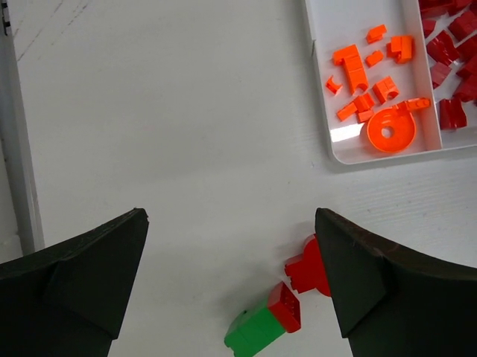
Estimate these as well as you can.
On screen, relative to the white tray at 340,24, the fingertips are lower.
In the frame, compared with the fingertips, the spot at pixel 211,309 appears lower.
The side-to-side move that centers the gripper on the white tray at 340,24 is 12 centimetres to the right.
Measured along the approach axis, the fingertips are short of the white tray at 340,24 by 26 centimetres.
